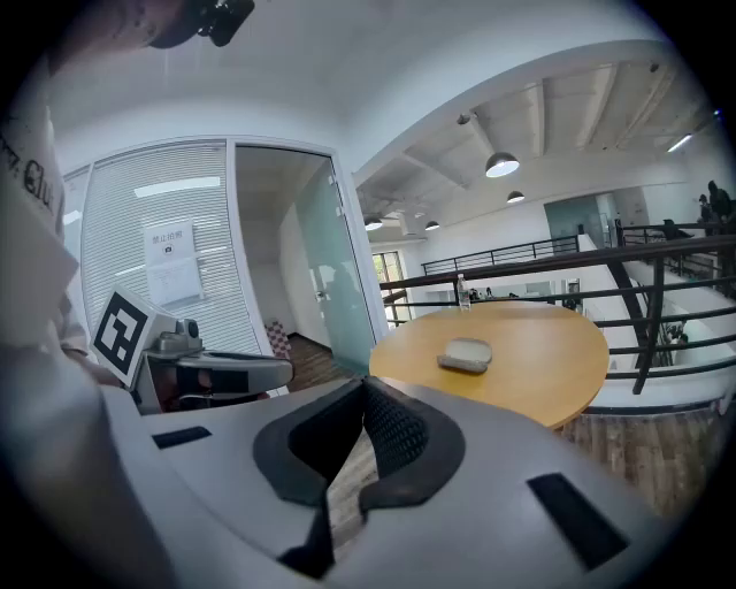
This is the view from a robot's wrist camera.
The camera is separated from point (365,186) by 5.17 m.
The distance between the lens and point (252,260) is 4.14 m.
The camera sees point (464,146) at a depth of 3.81 m.
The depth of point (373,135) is 1.53 m.
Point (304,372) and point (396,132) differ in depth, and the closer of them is point (396,132).
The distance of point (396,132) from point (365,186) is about 4.27 m.
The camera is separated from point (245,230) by 3.89 m.
